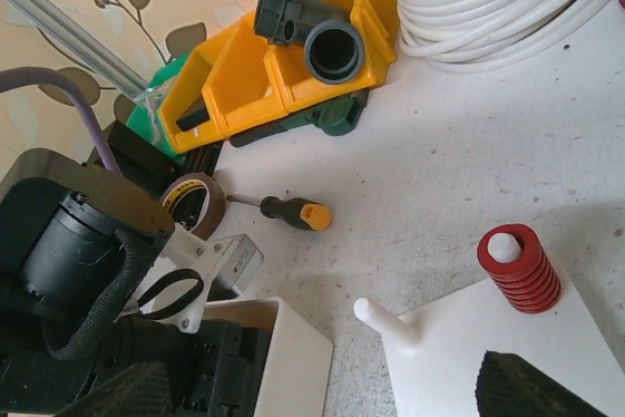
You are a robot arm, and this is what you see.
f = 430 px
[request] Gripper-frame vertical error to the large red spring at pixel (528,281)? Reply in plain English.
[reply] Go 4.7 cm down.
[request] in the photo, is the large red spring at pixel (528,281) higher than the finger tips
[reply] Yes.
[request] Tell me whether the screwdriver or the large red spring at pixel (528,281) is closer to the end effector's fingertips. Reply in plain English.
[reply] the large red spring
